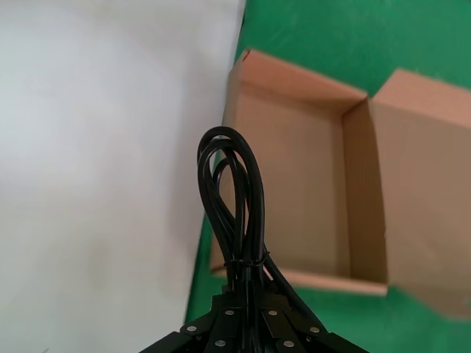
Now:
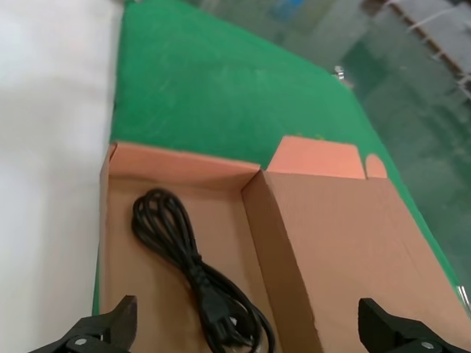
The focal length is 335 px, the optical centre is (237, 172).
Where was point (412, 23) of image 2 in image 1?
out of view
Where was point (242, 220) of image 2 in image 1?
[339, 141]
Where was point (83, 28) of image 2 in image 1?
out of view
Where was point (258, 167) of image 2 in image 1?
[365, 95]
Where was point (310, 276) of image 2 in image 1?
[391, 199]
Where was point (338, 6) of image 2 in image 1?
out of view
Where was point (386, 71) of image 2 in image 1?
out of view
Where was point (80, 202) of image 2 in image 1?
[209, 99]
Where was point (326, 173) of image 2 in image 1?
[434, 111]
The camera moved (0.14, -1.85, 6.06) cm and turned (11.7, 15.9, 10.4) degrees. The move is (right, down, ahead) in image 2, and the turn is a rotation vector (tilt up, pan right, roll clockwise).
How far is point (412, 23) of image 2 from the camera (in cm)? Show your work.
Same point in image 1: out of view, so can't triangulate
Estimated depth ≈ 524.9 cm
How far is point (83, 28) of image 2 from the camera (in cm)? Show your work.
Same point in image 1: out of view, so can't triangulate
Estimated depth ≈ 49.4 cm
